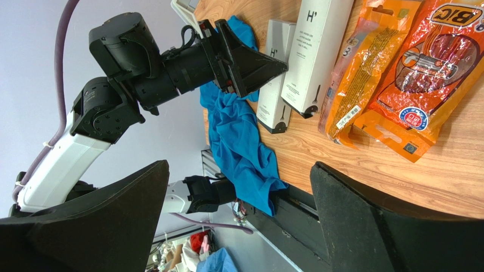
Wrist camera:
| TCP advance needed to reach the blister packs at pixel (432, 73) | 3.4 inches. |
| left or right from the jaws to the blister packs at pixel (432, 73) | Right. |
